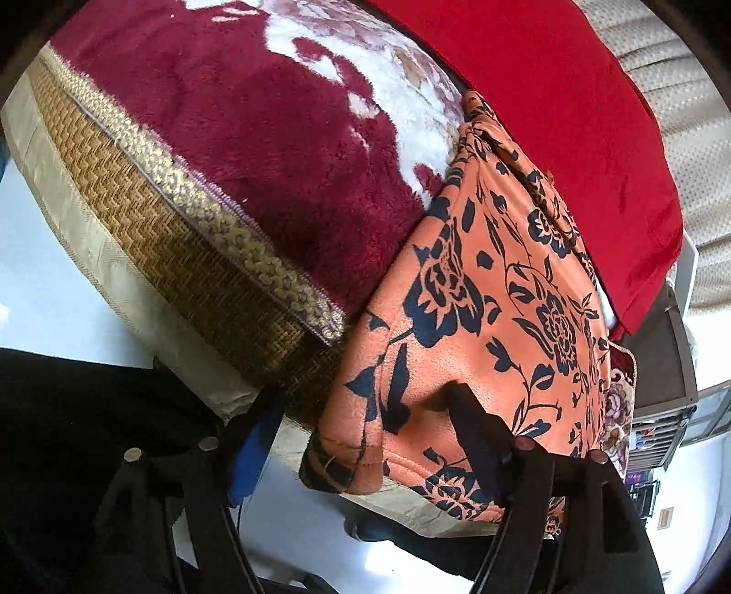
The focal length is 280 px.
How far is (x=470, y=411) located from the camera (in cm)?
9.2

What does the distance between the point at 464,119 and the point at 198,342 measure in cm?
31.5

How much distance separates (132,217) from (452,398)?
16.0 cm

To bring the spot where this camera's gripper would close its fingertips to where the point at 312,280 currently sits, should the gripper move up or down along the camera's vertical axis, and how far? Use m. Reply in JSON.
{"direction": "up", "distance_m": 0.045}

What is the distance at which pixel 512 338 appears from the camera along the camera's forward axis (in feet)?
0.467

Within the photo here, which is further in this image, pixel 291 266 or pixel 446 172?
pixel 446 172

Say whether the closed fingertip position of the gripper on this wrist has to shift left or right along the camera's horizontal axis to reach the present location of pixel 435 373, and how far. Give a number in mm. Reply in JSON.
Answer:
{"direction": "right", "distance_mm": 28}

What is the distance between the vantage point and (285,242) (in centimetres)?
8.4

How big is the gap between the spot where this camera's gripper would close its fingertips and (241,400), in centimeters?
7.0

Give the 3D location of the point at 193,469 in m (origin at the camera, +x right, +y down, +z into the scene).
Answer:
(-0.047, 0.043, 0.057)

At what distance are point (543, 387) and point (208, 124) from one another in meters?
0.216

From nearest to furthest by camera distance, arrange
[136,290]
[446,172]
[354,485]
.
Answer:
[354,485]
[136,290]
[446,172]

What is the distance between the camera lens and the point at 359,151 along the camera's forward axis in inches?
4.16

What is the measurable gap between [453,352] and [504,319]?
54 mm

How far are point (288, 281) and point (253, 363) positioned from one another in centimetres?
5.5

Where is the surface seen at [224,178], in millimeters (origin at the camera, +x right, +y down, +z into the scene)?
(-45, -42, 73)

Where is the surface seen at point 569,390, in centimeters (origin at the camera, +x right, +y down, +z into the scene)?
(15.5, 6.0, 16.7)

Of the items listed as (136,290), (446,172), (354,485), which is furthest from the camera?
(446,172)

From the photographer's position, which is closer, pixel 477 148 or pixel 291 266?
pixel 291 266

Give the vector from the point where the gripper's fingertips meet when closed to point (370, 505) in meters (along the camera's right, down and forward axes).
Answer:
(0.004, 0.121, 0.057)

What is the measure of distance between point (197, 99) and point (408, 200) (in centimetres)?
9.9

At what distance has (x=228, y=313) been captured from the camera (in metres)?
0.111

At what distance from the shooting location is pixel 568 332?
0.192m

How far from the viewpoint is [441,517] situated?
192mm

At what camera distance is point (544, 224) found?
0.212m

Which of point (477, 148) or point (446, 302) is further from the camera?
point (477, 148)

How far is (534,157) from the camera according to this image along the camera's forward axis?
0.417 m
